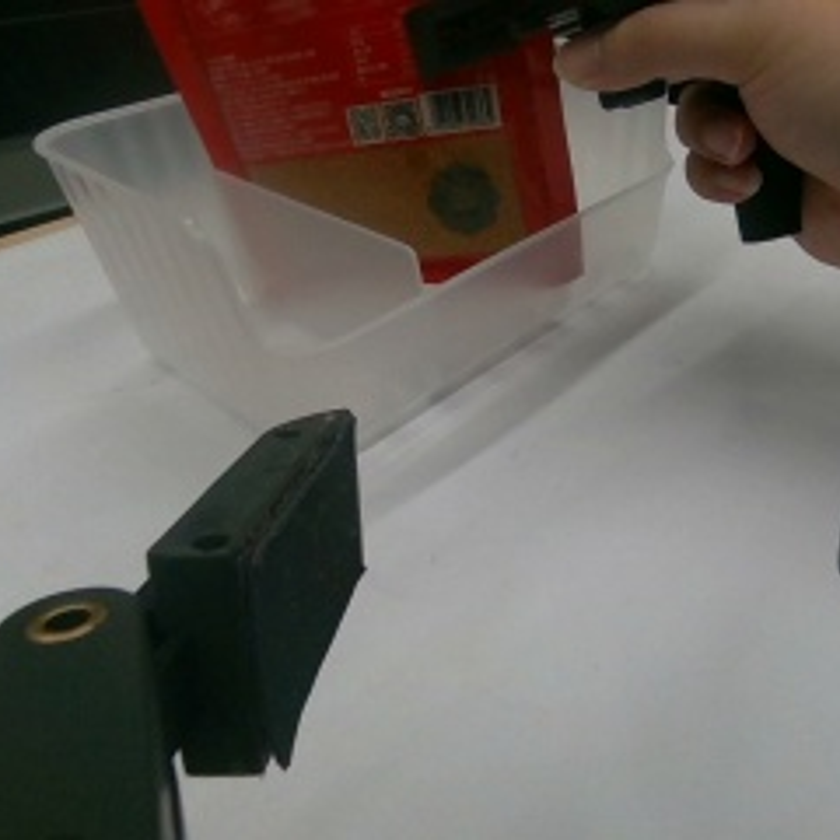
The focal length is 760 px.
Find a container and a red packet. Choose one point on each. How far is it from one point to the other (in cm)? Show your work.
Container: pixel (278, 302), depth: about 33.7 cm
Red packet: pixel (432, 162), depth: about 29.4 cm
Difference across the image: about 8.8 cm
Depth difference = 33.7 - 29.4 = 4.3 cm
Straight-line distance = sqrt(difference across the image^2 + depth difference^2) = sqrt(8.8^2 + 4.3^2) = 9.8 cm
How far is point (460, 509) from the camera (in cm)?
24.9
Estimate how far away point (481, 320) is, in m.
0.29
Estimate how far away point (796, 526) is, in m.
0.24
